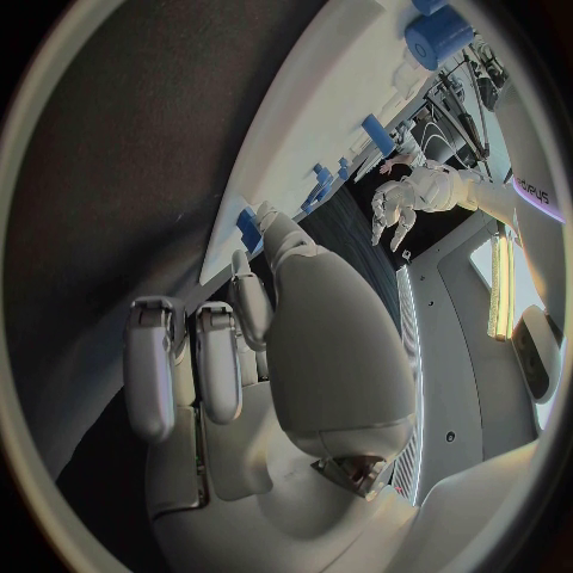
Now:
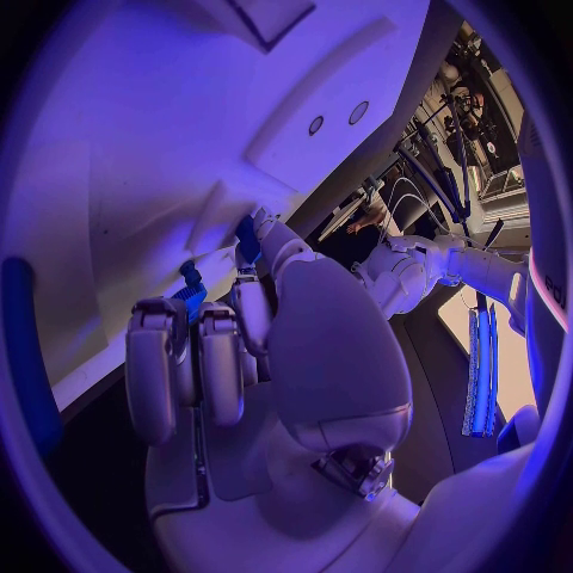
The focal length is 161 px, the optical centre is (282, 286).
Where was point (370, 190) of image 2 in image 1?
[402, 130]
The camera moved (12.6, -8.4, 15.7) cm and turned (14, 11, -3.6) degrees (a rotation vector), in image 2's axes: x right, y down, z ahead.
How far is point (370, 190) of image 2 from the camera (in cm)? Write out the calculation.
Match in image 1: (402, 130)
Lens distortion: too large to triangulate
Depth ≈ 115.4 cm
